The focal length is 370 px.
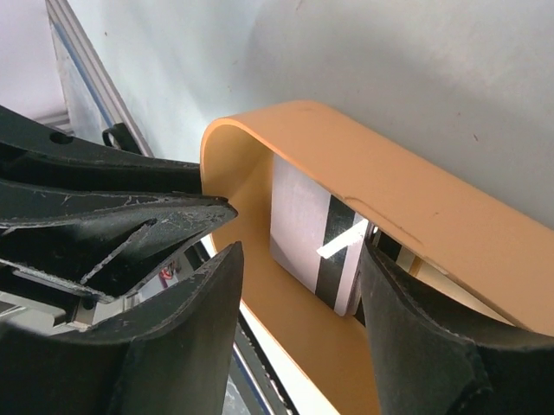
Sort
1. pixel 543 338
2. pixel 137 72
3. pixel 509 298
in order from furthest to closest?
pixel 137 72 > pixel 509 298 > pixel 543 338

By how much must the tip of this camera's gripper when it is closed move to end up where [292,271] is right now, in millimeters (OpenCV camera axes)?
(-1, 16, 45)

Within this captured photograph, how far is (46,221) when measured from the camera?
0.153 metres

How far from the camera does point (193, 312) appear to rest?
83 mm

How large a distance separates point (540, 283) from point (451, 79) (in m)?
0.061

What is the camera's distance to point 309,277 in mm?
184

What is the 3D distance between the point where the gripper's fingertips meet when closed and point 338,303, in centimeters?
4.3

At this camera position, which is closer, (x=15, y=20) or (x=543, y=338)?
(x=543, y=338)

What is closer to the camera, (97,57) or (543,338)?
(543,338)

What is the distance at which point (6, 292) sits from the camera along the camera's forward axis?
17.4cm

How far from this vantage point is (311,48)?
0.480 feet

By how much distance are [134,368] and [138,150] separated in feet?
1.182

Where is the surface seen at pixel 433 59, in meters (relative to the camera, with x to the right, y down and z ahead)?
(0.047, -0.044, 0.107)

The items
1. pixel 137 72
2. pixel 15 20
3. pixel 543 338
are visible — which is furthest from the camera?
pixel 15 20

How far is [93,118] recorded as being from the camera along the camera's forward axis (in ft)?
1.650

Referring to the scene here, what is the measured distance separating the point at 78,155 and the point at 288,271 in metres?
0.115

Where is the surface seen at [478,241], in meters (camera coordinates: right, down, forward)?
(0.051, 0.009, 0.091)

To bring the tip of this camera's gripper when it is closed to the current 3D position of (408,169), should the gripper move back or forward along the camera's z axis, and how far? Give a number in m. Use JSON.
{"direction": "back", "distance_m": 0.035}

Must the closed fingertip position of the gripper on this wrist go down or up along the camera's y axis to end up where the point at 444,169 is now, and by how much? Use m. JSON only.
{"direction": "up", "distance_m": 0.029}

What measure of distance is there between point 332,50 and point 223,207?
3.21 inches

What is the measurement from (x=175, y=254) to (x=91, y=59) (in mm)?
331

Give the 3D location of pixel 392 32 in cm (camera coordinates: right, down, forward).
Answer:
(3.7, -5.5, 11.5)

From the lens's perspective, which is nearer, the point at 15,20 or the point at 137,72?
the point at 137,72

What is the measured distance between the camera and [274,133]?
128 mm

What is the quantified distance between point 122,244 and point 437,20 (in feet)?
0.513

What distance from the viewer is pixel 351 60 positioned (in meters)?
0.133

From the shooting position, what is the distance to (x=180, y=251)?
192 millimetres
